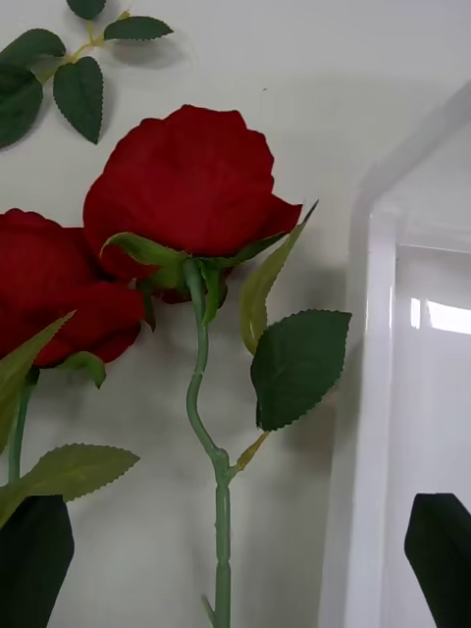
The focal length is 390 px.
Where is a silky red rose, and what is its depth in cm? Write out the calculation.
Location: (190, 180)
Edges: (97, 180), (273, 181)
Apparent size = sqrt((273 - 97)**2 + (181 - 180)**2) = 176 px
Real size ~ 7.0 cm
Depth = focal length * real size / apparent size = 390 * 7.0 / 176 = 15.5 cm
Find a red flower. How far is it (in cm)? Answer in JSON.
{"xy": [41, 271], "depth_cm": 14.5}
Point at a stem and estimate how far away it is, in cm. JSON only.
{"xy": [17, 435], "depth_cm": 18.1}
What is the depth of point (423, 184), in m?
0.216
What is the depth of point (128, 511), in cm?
17.8
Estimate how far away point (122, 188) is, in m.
0.146
